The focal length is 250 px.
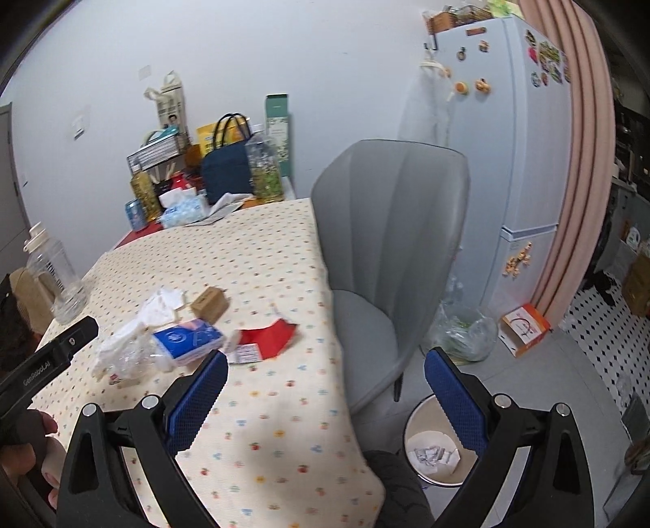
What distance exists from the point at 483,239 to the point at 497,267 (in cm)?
13.7

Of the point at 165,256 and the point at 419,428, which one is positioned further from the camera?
the point at 419,428

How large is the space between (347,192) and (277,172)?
0.682ft

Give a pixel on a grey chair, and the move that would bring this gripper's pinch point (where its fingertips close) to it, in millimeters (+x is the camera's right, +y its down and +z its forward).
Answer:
[385,252], offset (161, -106, 525)

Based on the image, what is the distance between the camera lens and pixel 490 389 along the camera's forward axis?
0.832m

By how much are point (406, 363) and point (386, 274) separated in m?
0.244

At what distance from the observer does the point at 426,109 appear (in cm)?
88.7

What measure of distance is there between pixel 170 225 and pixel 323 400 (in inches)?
25.51

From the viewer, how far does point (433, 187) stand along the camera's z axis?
47.3cm

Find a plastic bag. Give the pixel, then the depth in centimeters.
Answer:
[467,331], 87.8 centimeters

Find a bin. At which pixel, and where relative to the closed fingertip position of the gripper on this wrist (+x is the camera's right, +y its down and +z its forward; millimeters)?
(432, 446), offset (320, 462, 438)

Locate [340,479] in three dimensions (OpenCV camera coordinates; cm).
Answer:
(1.3, 16.1, 15.2)

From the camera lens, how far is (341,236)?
731 millimetres

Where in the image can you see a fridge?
(521, 135)

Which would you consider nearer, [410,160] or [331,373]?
[331,373]

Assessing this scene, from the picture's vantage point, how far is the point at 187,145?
2.777ft

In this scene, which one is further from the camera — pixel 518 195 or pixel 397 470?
pixel 518 195

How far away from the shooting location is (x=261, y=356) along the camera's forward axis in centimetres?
26.0

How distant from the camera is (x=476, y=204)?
2.914 feet

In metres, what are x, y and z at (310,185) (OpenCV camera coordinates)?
(-0.067, -0.429, 1.091)

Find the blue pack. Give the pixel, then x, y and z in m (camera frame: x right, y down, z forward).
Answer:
(189,340), at (-0.148, 0.068, 0.240)

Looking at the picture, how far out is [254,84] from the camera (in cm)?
77.7
